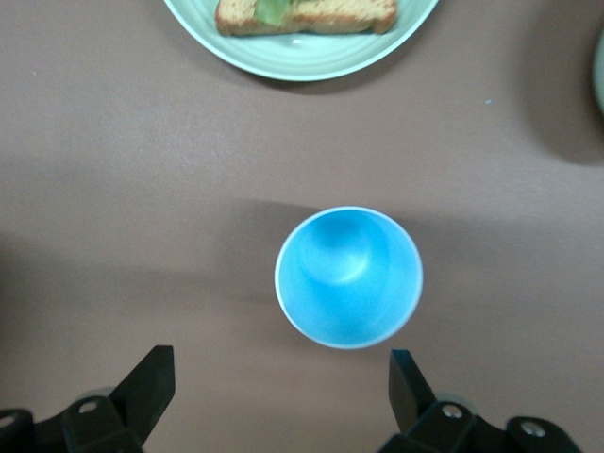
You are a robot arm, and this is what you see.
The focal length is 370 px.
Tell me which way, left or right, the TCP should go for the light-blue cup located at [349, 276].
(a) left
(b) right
(b)
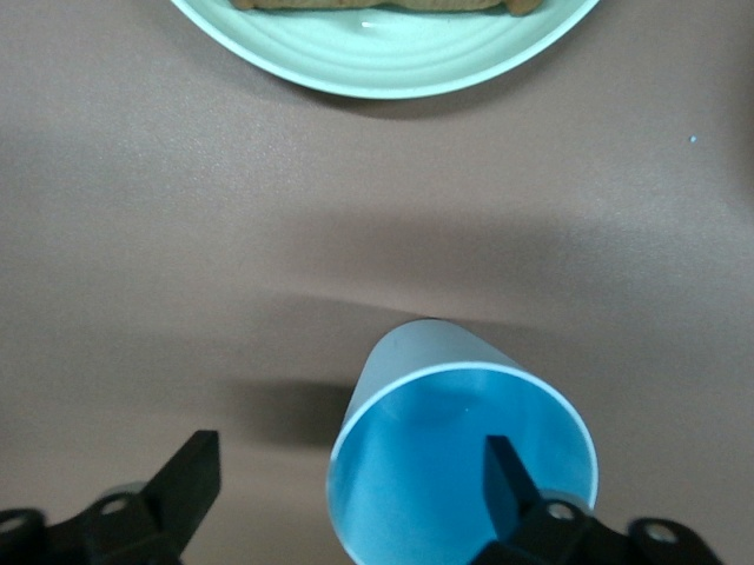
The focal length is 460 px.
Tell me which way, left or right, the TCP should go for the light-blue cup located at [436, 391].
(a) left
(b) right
(b)
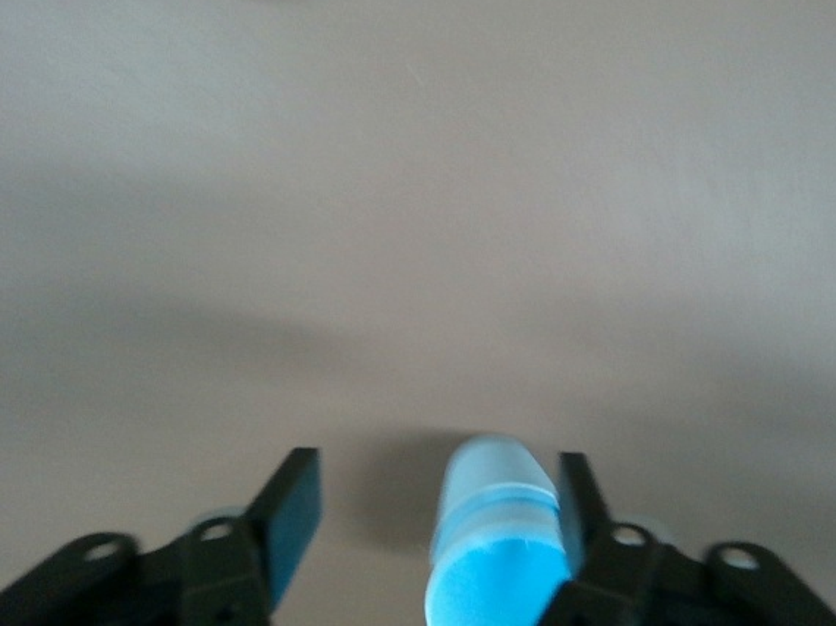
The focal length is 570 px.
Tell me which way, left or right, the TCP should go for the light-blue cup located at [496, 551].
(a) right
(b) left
(a)
